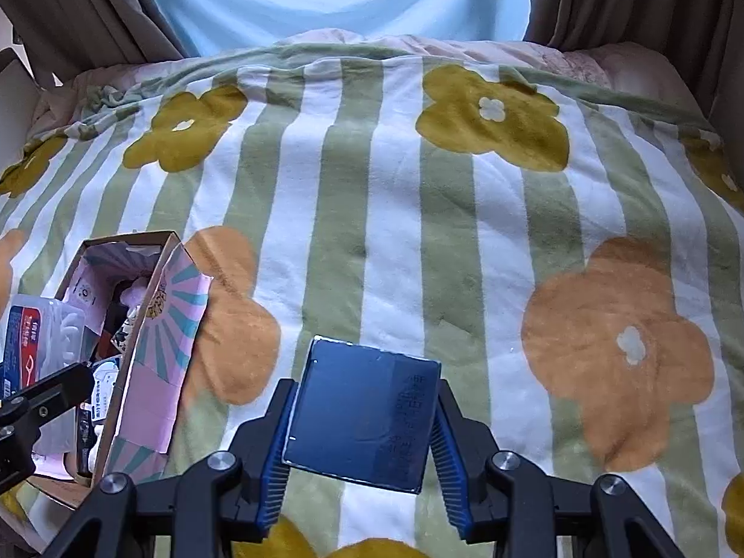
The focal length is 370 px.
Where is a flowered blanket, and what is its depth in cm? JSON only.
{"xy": [552, 237], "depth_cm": 41.4}
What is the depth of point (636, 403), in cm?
31.1
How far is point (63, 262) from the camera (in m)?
0.493
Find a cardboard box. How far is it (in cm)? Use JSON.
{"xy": [140, 419], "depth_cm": 30.4}
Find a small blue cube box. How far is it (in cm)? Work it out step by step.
Position in the image: (364, 406)
Endpoints: (295, 400), (431, 429)
Apparent size = sqrt((431 - 295)**2 + (429 - 400)**2) = 139 px
True size ~ 3.7 cm
Distance from the camera = focal length * true size / apparent size = 370 * 3.7 / 139 = 9.8 cm
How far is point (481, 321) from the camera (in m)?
0.403
